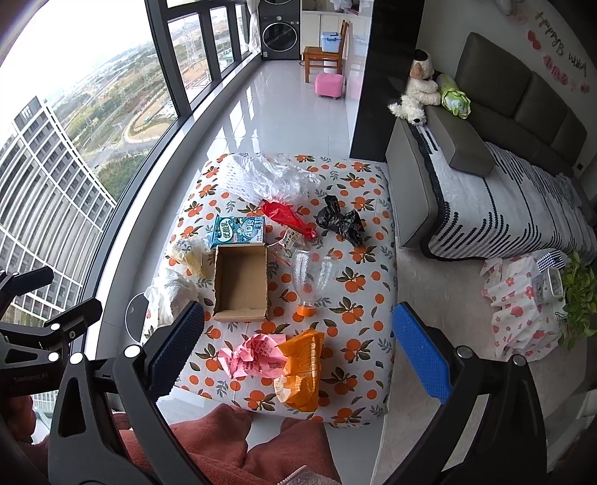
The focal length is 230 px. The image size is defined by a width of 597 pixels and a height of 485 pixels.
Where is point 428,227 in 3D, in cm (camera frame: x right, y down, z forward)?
(54.9, -5.4, 86.3)

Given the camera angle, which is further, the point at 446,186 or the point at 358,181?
the point at 446,186

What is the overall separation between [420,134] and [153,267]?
1.666 m

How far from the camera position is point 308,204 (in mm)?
532

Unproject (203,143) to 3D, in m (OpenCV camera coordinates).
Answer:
(-0.793, -0.803, 1.681)

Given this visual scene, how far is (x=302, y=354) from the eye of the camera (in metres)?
0.313

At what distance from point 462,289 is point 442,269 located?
174 mm

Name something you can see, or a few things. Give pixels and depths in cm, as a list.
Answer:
- desk (377, 209): 52.7 cm

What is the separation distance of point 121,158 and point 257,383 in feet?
5.253

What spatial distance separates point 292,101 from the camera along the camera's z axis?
199.8 centimetres

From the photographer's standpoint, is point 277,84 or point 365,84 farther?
point 277,84

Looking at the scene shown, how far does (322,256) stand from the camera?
0.466m

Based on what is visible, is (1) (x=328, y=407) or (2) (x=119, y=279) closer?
(1) (x=328, y=407)

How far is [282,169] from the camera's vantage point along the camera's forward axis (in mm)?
451

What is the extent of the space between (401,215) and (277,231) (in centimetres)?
89.0

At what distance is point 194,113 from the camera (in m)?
1.610

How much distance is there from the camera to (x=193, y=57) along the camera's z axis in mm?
1480

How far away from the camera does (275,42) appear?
96.94 inches
